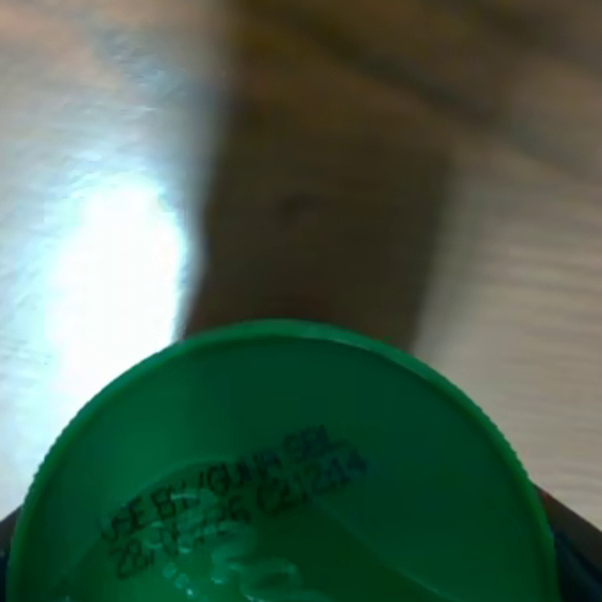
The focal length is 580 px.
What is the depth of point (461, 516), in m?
0.06
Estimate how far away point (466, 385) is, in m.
0.16
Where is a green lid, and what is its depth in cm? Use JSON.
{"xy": [284, 493], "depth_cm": 6.4}
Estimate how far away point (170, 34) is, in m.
0.12
